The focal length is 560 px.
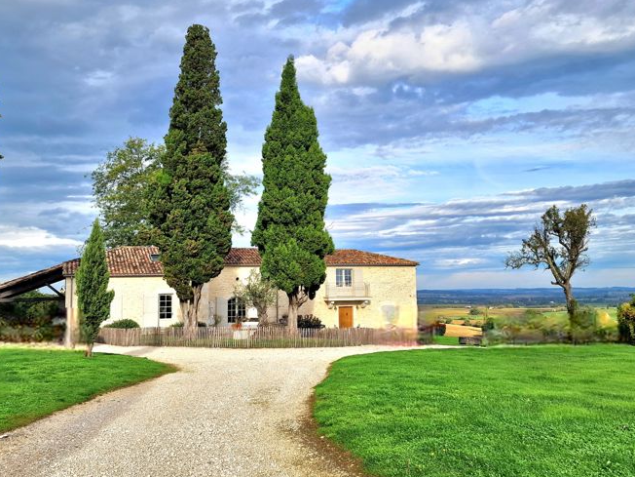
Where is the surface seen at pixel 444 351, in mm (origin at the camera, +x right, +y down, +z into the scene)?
(5613, 4991, 24572)

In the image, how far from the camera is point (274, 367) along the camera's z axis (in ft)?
67.5

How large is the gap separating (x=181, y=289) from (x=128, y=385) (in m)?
15.3

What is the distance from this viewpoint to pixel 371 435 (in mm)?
9426

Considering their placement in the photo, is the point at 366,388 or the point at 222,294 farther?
the point at 222,294

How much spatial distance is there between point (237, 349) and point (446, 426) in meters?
20.3

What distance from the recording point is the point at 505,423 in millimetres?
9685

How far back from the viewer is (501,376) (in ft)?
50.8

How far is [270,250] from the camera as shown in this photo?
105 feet

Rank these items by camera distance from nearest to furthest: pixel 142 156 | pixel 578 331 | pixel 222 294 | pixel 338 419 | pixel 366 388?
pixel 338 419
pixel 366 388
pixel 578 331
pixel 222 294
pixel 142 156

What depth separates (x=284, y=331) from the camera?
1225 inches

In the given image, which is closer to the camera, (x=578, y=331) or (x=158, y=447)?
(x=158, y=447)

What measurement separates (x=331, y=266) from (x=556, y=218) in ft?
60.9

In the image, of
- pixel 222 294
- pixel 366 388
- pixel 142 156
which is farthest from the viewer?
pixel 142 156

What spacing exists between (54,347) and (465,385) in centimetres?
2256

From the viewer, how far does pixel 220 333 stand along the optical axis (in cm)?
3044

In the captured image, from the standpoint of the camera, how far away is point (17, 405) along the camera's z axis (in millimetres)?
12677

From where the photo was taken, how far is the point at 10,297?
31.4m

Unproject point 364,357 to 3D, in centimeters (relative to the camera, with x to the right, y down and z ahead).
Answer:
(189, 475, 2226)

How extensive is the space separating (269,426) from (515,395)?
5528 millimetres

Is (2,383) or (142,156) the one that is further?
(142,156)

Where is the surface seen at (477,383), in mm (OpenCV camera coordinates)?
(4042, 3662, 14038)

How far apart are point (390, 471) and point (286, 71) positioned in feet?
94.5
